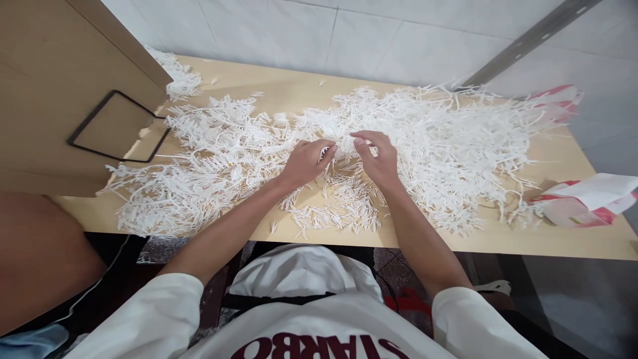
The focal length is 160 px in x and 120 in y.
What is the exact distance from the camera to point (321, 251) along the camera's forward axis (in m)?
0.40

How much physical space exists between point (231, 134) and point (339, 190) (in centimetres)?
26.6

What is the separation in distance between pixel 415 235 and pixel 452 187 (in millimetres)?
200

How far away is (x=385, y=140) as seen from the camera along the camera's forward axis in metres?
0.28

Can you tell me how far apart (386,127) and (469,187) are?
26.8 centimetres

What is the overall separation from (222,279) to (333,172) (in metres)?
0.51

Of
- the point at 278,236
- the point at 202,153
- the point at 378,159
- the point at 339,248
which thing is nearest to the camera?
the point at 378,159

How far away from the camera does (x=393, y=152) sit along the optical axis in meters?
0.28

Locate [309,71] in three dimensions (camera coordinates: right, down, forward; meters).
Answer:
(-0.008, -0.422, 0.462)

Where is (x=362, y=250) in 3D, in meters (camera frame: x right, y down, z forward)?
(0.145, 0.269, 0.454)

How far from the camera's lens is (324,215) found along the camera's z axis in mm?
317

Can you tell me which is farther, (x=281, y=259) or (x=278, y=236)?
(x=281, y=259)

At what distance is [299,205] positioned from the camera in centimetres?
32.0

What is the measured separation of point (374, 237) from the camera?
31.7 centimetres

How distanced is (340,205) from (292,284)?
228mm

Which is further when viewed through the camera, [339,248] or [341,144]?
[339,248]

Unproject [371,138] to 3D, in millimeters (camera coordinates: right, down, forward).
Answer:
(104, -94, 272)

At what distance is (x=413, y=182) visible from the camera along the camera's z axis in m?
0.36

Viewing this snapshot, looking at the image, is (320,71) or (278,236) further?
(320,71)

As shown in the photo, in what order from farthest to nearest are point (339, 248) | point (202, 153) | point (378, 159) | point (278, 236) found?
point (339, 248) → point (202, 153) → point (278, 236) → point (378, 159)

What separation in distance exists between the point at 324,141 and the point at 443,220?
0.34 m

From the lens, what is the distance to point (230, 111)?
1.088ft

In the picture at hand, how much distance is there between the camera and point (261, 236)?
29.5 cm
